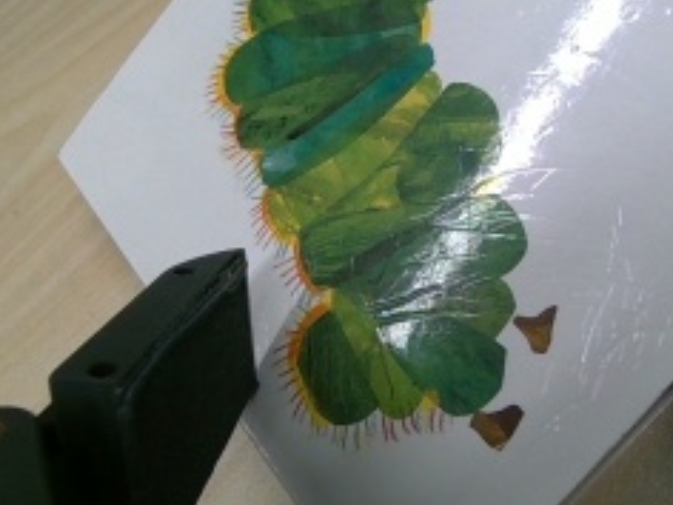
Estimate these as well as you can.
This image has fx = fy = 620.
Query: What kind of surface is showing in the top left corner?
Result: Light wood-look surface
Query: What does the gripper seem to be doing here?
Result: Reaching for a picture book
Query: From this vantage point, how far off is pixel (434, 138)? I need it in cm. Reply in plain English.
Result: Roughly 9.1 cm from the viewpoint.
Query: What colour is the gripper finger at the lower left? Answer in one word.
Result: Black
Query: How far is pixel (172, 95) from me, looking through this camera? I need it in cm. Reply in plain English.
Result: About 13.0 cm from the camera.
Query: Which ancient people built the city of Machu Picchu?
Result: Machu Picchu was built by the Inca.
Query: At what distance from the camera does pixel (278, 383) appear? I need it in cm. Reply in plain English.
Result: 9.7 cm or so.
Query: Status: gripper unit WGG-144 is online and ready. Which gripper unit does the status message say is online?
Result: The gripper unit that is online is WGG-144.
